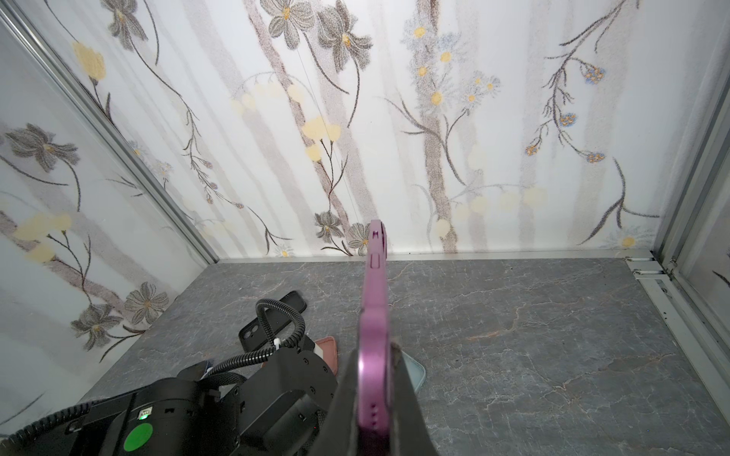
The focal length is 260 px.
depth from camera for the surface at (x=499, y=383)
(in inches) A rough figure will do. roughly 15 inches
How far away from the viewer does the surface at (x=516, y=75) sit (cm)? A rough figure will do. roughly 41 centimeters
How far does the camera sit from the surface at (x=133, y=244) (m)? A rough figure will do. roughly 0.73 meters
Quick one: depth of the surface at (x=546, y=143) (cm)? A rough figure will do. roughly 45 centimeters
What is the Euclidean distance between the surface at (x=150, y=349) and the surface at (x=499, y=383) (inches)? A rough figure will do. roughly 31 inches
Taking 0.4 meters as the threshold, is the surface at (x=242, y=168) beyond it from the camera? yes
